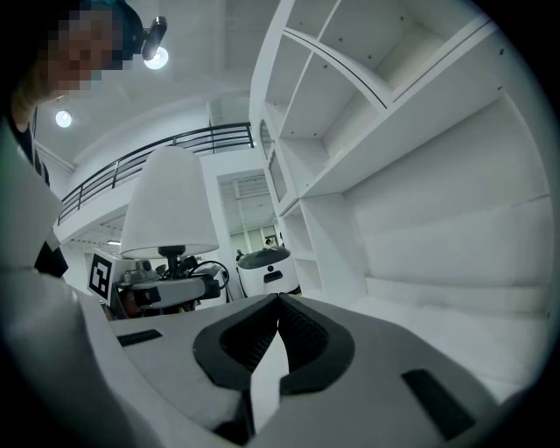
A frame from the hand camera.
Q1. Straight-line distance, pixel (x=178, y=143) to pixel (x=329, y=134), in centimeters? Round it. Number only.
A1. 301

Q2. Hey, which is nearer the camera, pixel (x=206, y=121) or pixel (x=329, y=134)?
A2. pixel (x=329, y=134)

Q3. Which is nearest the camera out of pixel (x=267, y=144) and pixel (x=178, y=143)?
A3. pixel (x=267, y=144)

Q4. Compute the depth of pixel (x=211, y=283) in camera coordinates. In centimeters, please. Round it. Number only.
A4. 17

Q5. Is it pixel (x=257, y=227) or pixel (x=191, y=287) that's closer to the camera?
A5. pixel (x=191, y=287)

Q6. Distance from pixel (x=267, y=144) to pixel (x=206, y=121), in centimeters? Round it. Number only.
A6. 328

